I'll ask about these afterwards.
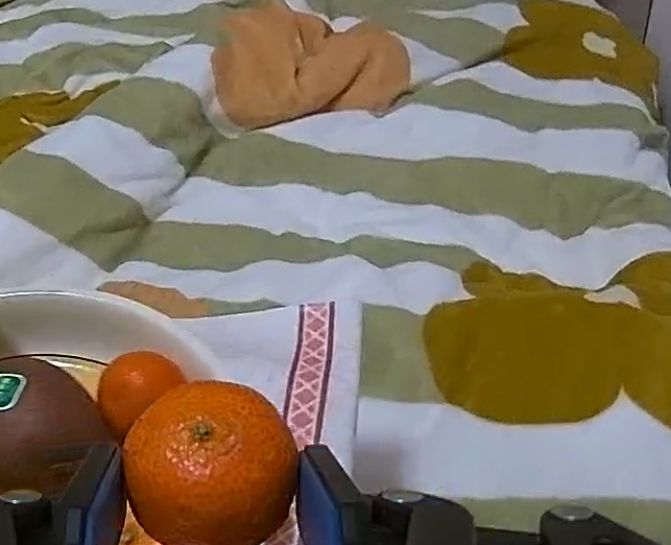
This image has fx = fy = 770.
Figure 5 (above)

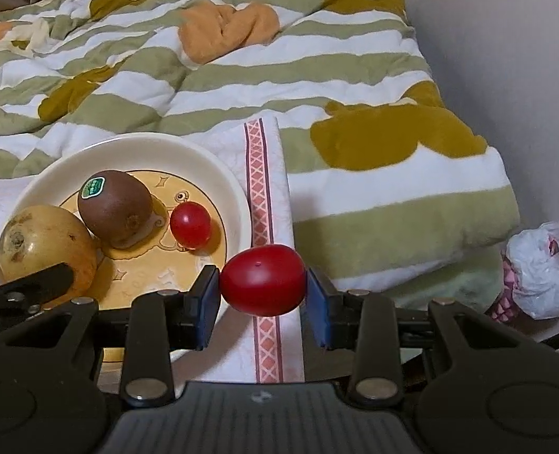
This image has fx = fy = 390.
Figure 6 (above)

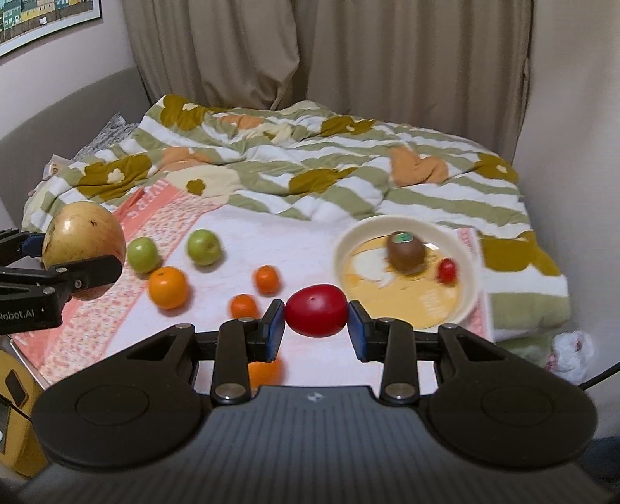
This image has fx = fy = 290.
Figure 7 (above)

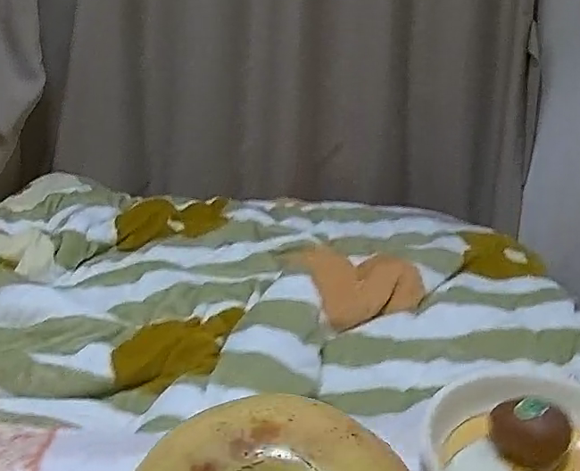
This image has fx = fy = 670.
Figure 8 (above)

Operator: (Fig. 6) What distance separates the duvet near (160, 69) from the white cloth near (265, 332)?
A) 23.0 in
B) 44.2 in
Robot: A)
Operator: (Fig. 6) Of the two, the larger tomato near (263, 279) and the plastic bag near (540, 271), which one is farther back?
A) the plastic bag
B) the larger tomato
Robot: A)
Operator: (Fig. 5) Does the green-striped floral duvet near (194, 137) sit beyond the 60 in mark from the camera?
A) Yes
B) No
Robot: B)
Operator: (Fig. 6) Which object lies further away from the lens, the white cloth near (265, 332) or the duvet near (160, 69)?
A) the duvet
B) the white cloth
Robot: A)
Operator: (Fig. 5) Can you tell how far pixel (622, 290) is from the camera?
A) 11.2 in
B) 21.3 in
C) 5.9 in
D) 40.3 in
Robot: B)
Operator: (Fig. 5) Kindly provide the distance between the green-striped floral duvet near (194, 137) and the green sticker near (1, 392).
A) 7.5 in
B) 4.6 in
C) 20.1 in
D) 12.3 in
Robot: C)
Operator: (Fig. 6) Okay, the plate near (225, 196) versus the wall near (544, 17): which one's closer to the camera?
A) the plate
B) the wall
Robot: A)
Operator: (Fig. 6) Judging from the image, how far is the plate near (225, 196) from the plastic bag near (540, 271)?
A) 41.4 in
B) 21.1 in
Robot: B)
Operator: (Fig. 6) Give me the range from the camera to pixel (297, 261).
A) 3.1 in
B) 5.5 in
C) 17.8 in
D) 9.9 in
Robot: B)
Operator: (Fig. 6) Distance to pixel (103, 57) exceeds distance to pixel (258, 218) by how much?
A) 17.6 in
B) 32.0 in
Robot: A)
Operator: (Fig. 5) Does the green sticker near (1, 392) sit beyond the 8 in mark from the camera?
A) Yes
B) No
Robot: A)
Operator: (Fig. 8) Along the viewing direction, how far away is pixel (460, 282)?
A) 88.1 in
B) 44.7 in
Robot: B)
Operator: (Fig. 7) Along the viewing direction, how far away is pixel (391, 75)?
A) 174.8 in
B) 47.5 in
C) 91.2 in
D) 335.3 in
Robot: B)
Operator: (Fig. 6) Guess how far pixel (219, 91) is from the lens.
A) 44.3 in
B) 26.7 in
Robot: B)
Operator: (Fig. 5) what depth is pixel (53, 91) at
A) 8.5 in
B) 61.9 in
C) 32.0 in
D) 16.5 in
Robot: C)
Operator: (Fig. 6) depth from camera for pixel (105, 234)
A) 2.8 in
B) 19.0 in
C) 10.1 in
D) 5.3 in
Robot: C)
